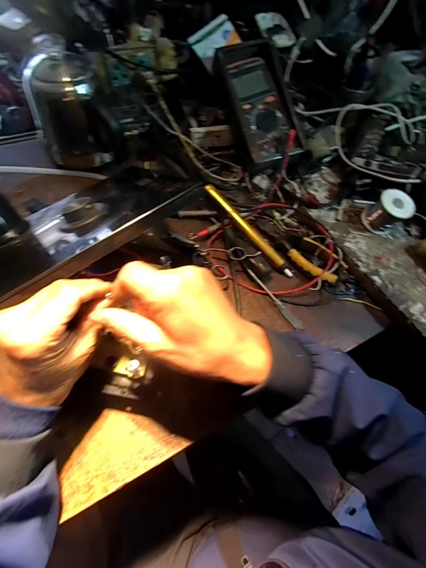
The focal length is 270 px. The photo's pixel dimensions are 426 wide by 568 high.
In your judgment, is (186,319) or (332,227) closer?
(186,319)

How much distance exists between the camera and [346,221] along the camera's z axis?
1.502 ft

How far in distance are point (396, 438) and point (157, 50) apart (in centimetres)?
63.3

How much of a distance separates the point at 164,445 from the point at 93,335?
0.506 ft

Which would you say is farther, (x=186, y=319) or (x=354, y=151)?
(x=354, y=151)

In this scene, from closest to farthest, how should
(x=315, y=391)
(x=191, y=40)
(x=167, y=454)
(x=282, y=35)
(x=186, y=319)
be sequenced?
1. (x=186, y=319)
2. (x=315, y=391)
3. (x=167, y=454)
4. (x=191, y=40)
5. (x=282, y=35)

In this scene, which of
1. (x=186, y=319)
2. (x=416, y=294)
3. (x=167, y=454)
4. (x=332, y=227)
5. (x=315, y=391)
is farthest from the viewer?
(x=332, y=227)

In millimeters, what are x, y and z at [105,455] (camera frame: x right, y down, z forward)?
(-115, 184, 289)

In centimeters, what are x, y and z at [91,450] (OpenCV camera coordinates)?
(-13.1, 17.9, 29.0)

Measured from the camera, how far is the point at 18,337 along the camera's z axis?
0.191 metres

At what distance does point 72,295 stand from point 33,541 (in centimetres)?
20.4

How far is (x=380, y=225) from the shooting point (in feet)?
1.443

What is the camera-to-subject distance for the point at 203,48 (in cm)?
49.6

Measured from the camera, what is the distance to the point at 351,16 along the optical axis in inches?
23.48

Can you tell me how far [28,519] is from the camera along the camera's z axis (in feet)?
0.725

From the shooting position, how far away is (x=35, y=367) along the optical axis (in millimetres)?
199

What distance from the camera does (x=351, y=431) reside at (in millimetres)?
246

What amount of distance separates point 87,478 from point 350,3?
3.206 feet

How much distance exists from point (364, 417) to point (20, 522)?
0.300 meters

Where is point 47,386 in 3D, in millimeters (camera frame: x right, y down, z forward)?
(-132, 81, 214)

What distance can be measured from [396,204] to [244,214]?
233 millimetres

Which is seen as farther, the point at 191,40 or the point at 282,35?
the point at 282,35

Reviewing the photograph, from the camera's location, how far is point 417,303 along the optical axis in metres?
0.387
